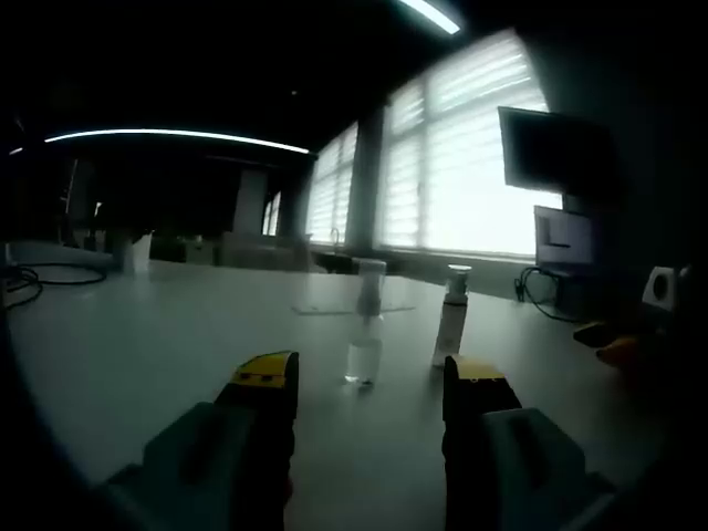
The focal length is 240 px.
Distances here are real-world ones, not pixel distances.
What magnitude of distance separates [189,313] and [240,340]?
0.136m

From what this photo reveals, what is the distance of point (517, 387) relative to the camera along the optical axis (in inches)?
7.01

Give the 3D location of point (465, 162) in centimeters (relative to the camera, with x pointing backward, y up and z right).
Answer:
(-146.9, 66.8, 74.5)

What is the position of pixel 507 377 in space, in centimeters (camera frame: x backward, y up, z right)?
(-20.4, -14.1, 16.8)

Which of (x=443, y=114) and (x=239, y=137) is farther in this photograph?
(x=239, y=137)

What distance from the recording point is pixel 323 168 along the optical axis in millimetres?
3870

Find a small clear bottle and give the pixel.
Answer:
(364, 333)

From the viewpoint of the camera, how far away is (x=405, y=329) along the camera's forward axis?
391mm

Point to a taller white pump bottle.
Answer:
(453, 315)

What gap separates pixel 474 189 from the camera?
1.411 metres

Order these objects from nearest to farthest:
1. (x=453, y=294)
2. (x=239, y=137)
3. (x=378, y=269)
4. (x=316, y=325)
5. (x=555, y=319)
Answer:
(x=378, y=269) → (x=453, y=294) → (x=316, y=325) → (x=555, y=319) → (x=239, y=137)

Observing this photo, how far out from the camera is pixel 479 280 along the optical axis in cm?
131.5

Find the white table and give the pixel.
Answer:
(134,344)

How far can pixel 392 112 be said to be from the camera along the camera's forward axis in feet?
7.532

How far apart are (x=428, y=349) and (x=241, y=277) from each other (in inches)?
27.37

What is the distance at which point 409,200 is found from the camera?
1987 mm

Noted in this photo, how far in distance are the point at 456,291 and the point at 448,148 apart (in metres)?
1.723

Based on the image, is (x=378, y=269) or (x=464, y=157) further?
(x=464, y=157)

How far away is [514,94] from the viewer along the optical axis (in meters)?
1.043

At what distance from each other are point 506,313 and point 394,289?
1.314 ft
